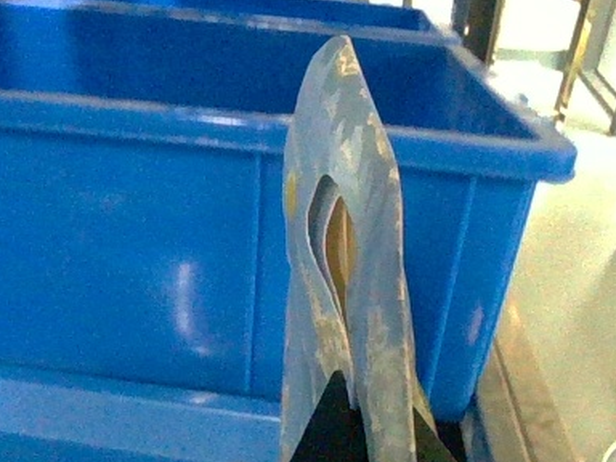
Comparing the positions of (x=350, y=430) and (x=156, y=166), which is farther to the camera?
(x=156, y=166)

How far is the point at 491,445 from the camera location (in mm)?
358

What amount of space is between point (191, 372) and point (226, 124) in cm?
14.5

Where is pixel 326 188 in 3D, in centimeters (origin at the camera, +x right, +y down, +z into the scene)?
(0.4, -0.8, 12.2)

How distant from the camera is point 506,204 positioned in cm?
29.8

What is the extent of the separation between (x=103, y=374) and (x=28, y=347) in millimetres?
44

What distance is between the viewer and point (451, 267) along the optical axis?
31.5 cm

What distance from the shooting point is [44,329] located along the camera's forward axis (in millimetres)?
347

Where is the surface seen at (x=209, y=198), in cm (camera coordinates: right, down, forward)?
(-4.6, -1.5, 30.1)

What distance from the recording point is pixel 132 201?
0.305m

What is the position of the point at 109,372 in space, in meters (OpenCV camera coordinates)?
(-0.111, 0.080, 0.357)

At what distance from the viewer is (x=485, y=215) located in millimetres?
301

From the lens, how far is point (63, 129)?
285mm

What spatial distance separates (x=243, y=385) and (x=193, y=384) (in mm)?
28

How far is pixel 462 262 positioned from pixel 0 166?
22.6cm

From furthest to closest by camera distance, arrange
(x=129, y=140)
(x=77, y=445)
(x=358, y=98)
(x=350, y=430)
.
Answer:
(x=77, y=445) > (x=129, y=140) > (x=358, y=98) > (x=350, y=430)

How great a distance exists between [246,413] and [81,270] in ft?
0.373

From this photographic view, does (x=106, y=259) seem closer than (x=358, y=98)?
No

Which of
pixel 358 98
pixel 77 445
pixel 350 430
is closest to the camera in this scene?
pixel 350 430

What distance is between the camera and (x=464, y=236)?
0.305 meters

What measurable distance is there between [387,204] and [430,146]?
8.07 inches

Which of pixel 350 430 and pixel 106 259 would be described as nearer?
pixel 350 430

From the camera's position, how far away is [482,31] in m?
0.740
